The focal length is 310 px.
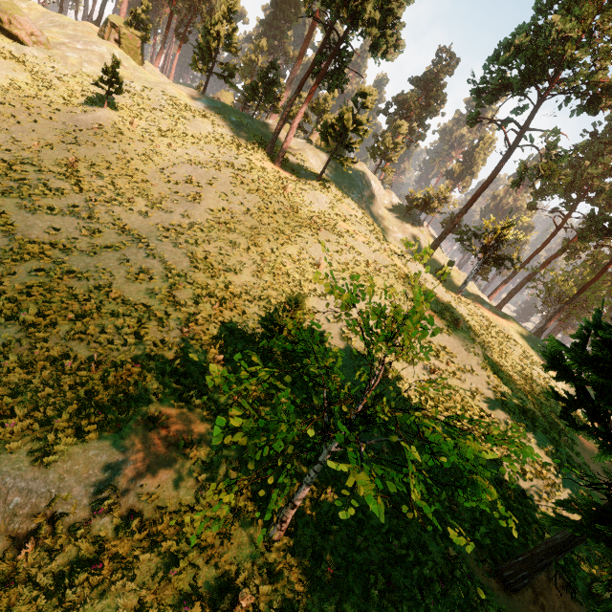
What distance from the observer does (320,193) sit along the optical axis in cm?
2703

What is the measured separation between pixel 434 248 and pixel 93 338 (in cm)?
3431

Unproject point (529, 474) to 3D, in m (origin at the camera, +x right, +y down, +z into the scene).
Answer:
(9.08, 6.86, 12.44)

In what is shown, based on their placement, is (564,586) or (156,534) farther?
(564,586)

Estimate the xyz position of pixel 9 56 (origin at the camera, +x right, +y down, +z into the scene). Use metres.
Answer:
(-22.61, -18.97, 23.30)

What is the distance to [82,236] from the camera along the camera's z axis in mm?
14641

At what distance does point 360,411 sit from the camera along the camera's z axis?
22.3 ft

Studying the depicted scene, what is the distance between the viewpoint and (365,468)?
4430 mm

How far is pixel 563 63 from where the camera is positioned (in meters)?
25.2

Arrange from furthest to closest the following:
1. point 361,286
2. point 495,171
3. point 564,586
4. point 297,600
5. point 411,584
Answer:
point 495,171, point 564,586, point 411,584, point 297,600, point 361,286

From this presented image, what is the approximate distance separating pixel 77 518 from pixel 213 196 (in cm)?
1713

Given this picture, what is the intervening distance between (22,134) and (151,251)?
14.6m

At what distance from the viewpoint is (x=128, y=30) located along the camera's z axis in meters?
34.7

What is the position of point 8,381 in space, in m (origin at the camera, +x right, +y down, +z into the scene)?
(-8.21, 2.07, 8.43)

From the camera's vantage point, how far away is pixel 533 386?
26500 millimetres

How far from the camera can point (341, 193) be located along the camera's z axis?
33.0 metres

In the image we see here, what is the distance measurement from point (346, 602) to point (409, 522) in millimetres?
3242

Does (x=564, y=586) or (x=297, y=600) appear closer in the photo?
(x=297, y=600)

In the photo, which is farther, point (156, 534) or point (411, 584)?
point (411, 584)

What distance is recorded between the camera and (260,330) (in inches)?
535

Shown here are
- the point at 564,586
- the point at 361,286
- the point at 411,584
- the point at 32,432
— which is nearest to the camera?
the point at 361,286

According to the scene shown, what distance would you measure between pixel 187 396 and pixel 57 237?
35.1 feet

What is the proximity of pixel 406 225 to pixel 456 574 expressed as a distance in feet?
146
